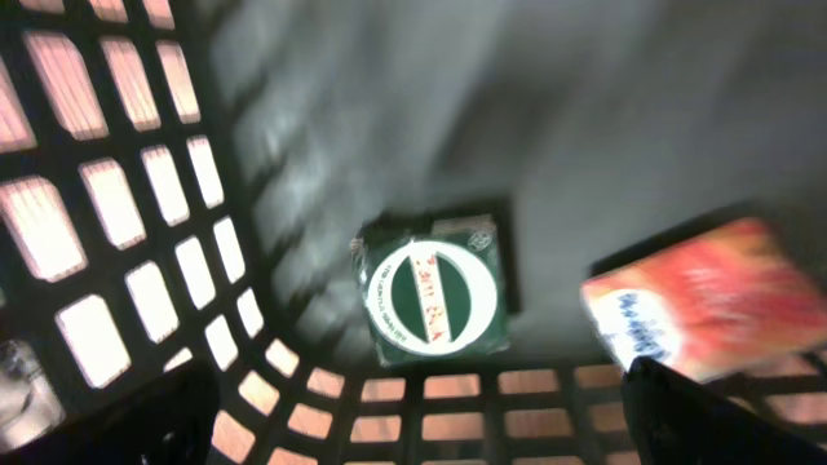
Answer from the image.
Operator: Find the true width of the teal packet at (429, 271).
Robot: I'd say 6.1 centimeters.
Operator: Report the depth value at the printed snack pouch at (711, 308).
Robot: Estimated at 16.0 centimeters.
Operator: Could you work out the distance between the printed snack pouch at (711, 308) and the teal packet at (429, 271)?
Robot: Somewhere around 11.0 centimeters.
